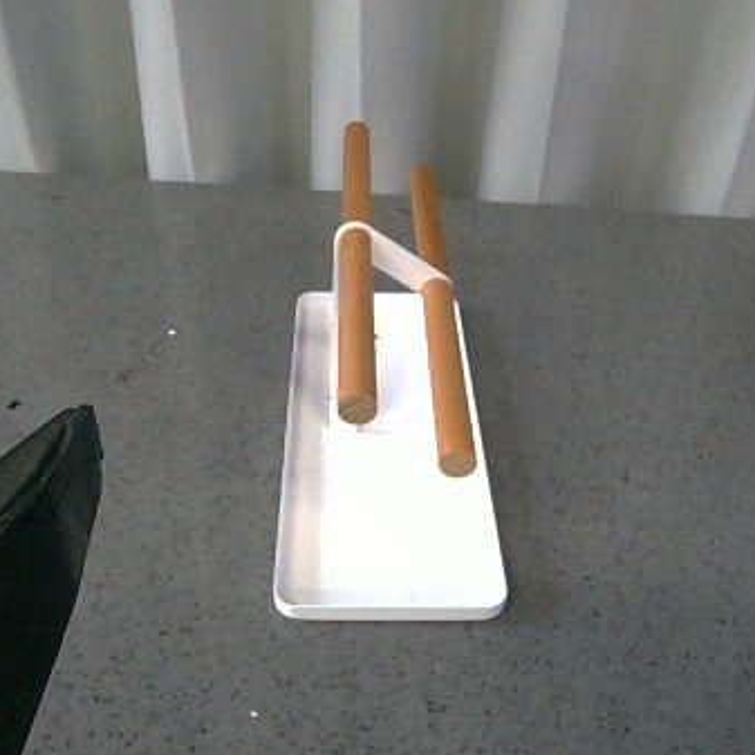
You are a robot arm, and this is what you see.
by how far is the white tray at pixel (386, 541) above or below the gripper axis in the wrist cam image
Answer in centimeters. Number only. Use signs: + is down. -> 26.8
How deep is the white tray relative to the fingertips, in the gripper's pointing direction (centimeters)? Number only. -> 23.1
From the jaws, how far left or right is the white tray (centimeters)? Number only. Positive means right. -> -0.2
